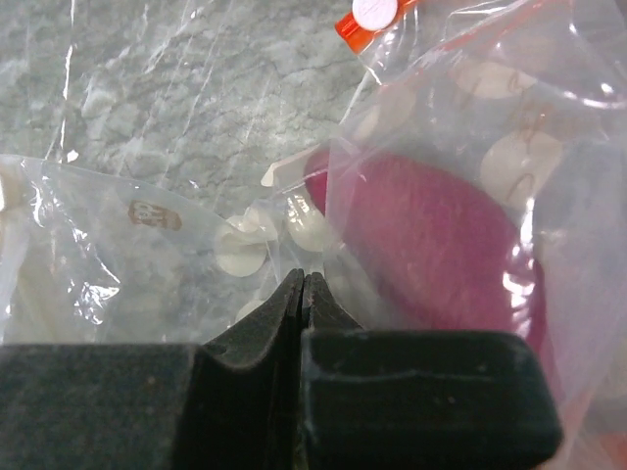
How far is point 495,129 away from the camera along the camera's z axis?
141 mm

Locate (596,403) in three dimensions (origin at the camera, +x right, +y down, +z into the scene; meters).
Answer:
(0.095, 0.060, 0.132)

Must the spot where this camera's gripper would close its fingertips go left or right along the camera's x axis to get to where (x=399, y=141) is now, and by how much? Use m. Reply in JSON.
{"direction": "right", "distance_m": 0.035}

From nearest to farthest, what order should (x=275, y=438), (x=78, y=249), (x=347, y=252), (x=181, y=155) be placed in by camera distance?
(x=275, y=438), (x=347, y=252), (x=181, y=155), (x=78, y=249)

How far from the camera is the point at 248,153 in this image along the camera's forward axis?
18.2cm

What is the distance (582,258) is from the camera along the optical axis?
130 millimetres

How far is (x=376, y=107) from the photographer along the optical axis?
16.1 cm

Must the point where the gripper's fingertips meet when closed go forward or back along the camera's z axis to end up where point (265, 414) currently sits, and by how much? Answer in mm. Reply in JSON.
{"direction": "back", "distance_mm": 94}

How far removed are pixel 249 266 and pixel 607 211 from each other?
14.2 centimetres

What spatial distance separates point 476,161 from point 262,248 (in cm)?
9.8

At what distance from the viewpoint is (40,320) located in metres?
0.226

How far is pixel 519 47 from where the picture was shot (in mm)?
138

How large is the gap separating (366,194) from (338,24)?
0.211 feet

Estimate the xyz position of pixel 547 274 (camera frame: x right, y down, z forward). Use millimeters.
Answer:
(79, 15, 133)

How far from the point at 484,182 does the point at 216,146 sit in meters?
0.123

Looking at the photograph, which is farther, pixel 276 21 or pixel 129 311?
pixel 129 311

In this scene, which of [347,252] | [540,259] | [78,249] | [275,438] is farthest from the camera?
[78,249]

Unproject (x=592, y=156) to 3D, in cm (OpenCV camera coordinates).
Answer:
(9.2, -2.6, 12.9)

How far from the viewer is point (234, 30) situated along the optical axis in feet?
0.606

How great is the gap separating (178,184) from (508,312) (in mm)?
159

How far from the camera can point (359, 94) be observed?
165 mm

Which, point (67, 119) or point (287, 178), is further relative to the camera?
point (67, 119)

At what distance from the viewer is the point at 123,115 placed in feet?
0.676

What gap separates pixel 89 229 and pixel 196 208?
0.236 feet

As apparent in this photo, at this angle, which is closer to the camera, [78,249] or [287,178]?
[287,178]

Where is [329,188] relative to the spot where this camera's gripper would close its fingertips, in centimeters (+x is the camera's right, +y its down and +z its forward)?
(0.7, -3.5, 1.5)

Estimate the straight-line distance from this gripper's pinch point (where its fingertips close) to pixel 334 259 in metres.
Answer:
0.019
